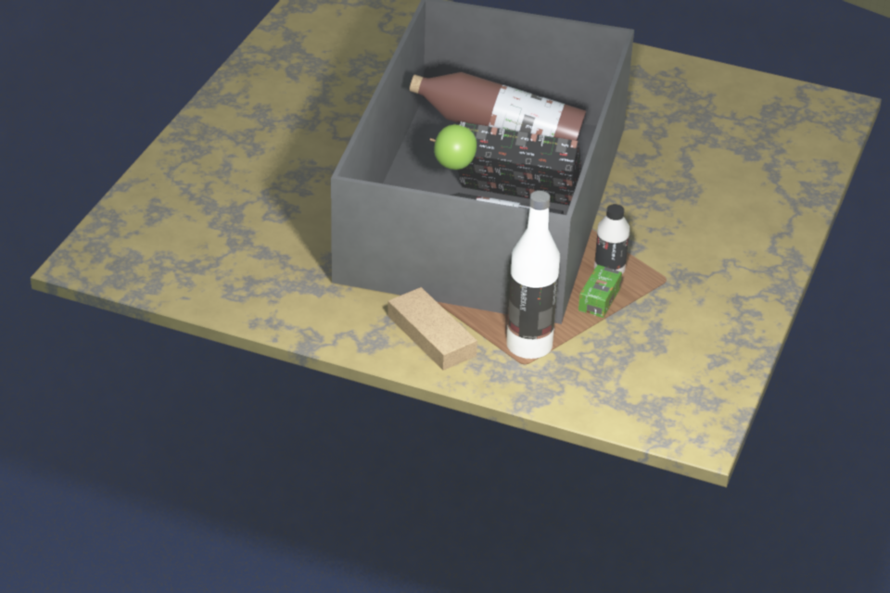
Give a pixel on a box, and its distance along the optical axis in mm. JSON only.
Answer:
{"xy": [600, 291], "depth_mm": 3375}

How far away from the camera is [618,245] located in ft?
11.238

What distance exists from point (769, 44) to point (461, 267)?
2.562 m

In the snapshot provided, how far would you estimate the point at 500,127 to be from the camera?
11.643 feet

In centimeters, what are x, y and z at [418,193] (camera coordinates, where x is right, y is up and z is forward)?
(-4.3, 16.8, 326.9)

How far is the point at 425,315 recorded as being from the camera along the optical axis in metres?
3.322

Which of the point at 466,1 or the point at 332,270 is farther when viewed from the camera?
the point at 466,1

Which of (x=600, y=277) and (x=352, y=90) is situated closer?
(x=600, y=277)

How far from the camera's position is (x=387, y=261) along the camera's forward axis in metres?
3.374

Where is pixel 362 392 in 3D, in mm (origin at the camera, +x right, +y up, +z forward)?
(-182, -213, 4470)

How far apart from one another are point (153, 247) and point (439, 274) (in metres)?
0.518

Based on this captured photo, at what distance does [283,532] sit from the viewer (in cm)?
413.1

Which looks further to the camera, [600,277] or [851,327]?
[851,327]

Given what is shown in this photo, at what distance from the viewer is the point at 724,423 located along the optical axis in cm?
318.9

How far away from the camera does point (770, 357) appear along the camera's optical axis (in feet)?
10.887

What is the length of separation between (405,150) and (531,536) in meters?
0.901

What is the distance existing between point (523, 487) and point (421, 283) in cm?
98.6

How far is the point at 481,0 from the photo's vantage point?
19.006ft
